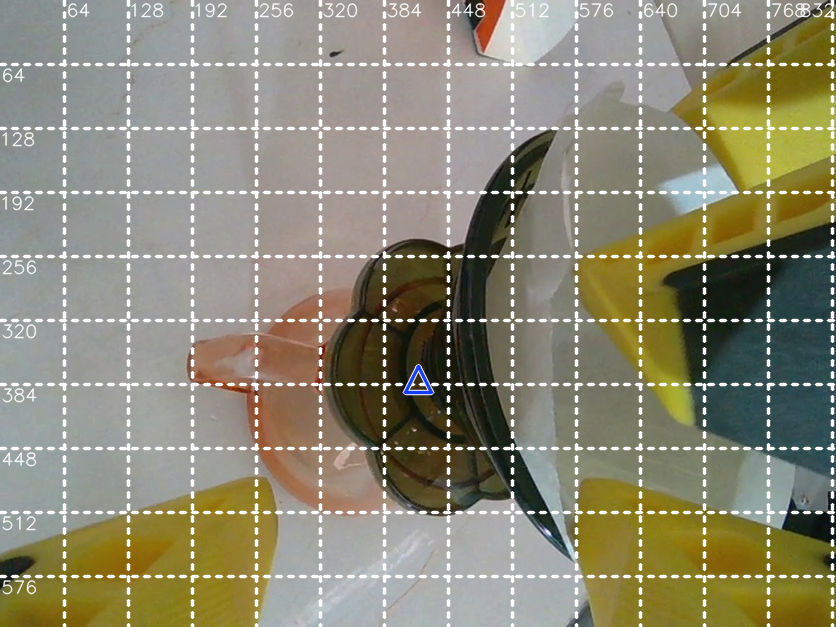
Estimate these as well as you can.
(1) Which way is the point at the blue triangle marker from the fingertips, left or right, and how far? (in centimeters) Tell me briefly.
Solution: Estimate: 0.2 cm to the left.
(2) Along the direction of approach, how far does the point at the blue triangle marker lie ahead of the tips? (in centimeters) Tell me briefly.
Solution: 7.3 cm or so.
